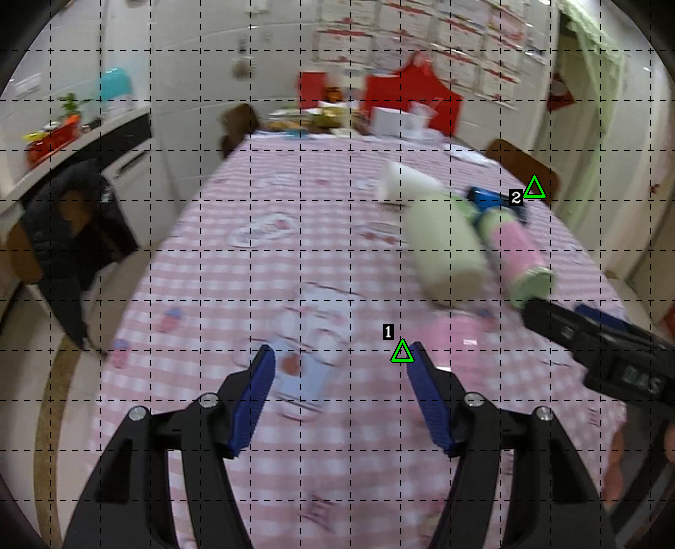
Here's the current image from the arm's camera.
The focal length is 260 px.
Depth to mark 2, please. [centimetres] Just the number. 68.3
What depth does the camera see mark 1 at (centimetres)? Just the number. 21.8
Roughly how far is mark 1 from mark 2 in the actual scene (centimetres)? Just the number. 88.6
